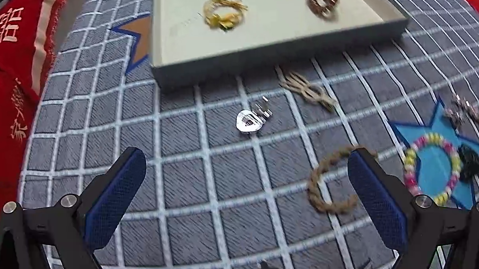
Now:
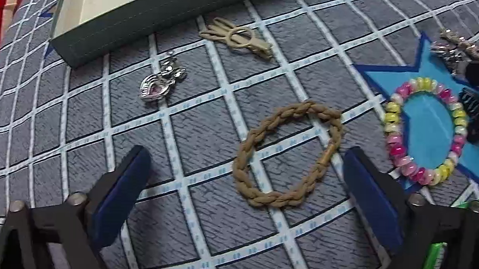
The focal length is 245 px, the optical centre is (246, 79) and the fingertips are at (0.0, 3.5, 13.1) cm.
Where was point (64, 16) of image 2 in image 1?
[156, 45]
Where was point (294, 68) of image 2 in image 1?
[349, 120]
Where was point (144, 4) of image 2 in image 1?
[237, 55]
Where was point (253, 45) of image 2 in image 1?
[323, 100]
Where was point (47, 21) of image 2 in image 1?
[121, 38]
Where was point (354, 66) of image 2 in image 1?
[388, 122]
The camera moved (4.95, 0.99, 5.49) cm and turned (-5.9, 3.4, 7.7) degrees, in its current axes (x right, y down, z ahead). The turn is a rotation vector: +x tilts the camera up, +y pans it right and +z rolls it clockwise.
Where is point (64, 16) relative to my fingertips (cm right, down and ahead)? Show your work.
In image 1: (156, 45)
Lens distortion: too large to triangulate
Depth by eye ≈ 16.5 cm
Right of the camera ≈ -16.0 cm
Down from the camera ≈ -5.5 cm
From the fingertips = (right, down, depth) - fingertips = (-16.0, -5.5, 16.5) - (0.0, 3.5, 13.1) = (-16.0, -9.0, 3.4) cm
Would the fingertips close on that exact spot? no
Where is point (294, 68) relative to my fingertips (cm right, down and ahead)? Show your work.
In image 1: (349, 120)
Lens distortion: too large to triangulate
Depth by eye ≈ 14.9 cm
Right of the camera = (x - centre x) · depth / focal length = (294 - 246) · 14.9 / 245 = 2.9 cm
Down from the camera = (y - centre y) · depth / focal length = (68 - 79) · 14.9 / 245 = -0.7 cm
From the fingertips = (right, down, depth) - fingertips = (2.9, -0.7, 14.9) - (0.0, 3.5, 13.1) = (2.9, -4.2, 1.8) cm
Would the fingertips close on that exact spot? no
